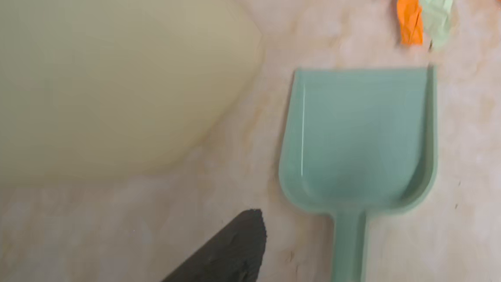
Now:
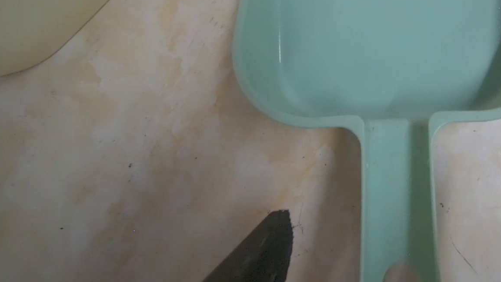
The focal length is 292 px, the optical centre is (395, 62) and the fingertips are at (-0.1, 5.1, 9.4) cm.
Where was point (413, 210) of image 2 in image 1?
[355, 260]
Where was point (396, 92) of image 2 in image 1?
[360, 192]
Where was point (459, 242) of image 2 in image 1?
[389, 277]
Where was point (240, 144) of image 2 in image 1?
[278, 214]
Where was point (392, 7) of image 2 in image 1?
[361, 141]
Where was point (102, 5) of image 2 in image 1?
[211, 129]
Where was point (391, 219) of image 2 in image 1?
[346, 263]
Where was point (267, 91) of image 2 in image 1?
[294, 189]
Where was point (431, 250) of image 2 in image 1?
[362, 278]
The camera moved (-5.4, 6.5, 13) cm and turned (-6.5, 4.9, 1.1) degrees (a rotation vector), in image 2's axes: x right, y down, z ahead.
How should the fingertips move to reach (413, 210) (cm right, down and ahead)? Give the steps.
In image 1: (355, 260)
Lens distortion: small
Corrected for the turn = (355, 260) rotated by (6.5, -4.9, -1.1) degrees = (336, 218)
Disparity in x = 336 - 413 = -77 px
Pixels from centre = 336 - 395 = -59 px
Depth = (focal length * move right - pixels from centre * move ahead) / disparity = (292 * (-5.4) - (-59) * 13) / (-77) = (-1576.8 - (-767)) / (-77) = -809.8 / (-77) = 10.5 cm
Right of the camera: about 0.6 cm
Down from the camera: about 5.0 cm
From the fingertips = (right, down, depth) - fingertips = (0.6, 5.0, 10.5) - (-0.1, 5.1, 9.4) = (0.7, -0.1, 1.1) cm
Would closing now pinch that exact spot? maybe
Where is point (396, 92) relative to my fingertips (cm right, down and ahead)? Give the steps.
In image 1: (360, 192)
Lens distortion: small, but non-square pixels can throw off triangulation
Depth: about 14.6 cm
Right of the camera = (x - centre x) * depth / focal length = (396 - 395) * 14.6 / 292 = 0.0 cm
Down from the camera = (y - centre y) * depth / focal length = (92 - 62) * 14.6 / 292 = 1.5 cm
From the fingertips = (right, down, depth) - fingertips = (0.0, 1.5, 14.6) - (-0.1, 5.1, 9.4) = (0.1, -3.6, 5.2) cm
Would closing now pinch that exact spot? no
